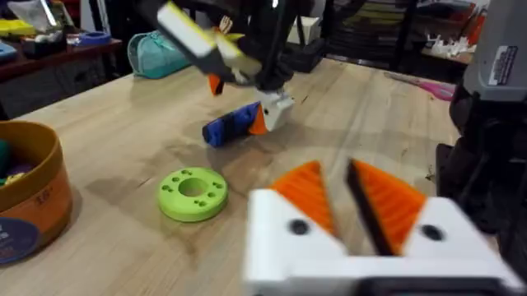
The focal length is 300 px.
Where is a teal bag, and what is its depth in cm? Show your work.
Position in the image: (161, 51)
Endpoints: (149, 32), (164, 76)
Apparent span = sqrt((164 - 149)^2 + (76 - 32)^2) = 46 px
True span ≈ 10.7 cm
Distance = focal length * true span / apparent span = 300 * 10.7 / 46 = 69.8 cm
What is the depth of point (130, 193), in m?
0.398
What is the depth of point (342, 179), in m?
0.451
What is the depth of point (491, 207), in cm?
39.3
